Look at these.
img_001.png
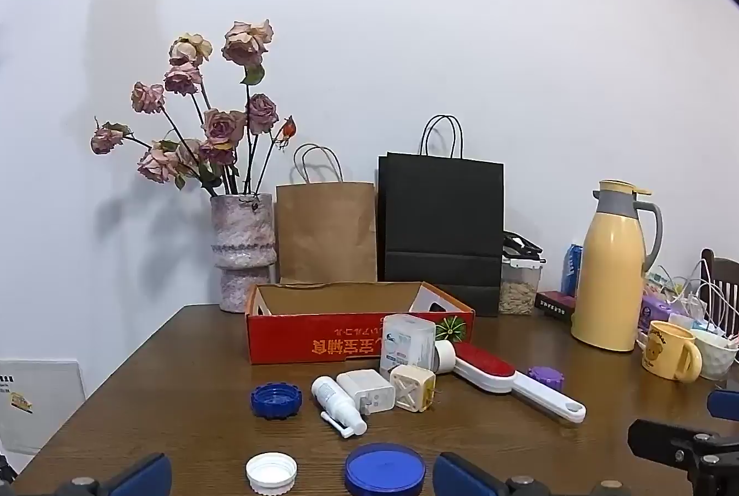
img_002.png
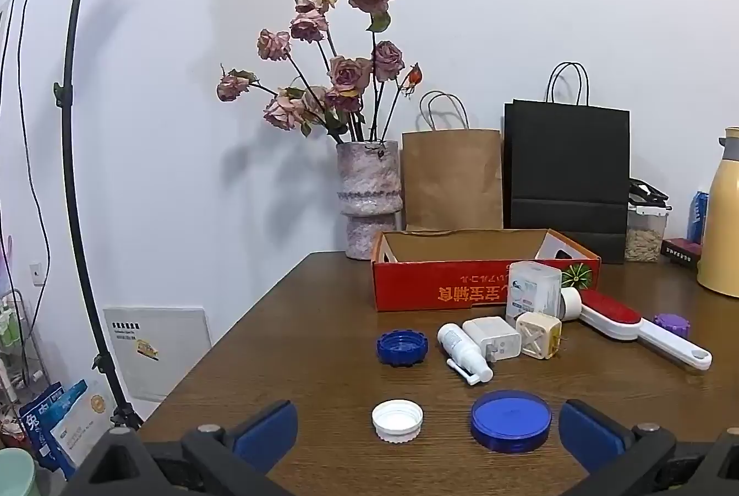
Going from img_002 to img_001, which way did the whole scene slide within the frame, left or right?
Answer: Left
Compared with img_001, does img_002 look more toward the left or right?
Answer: Left
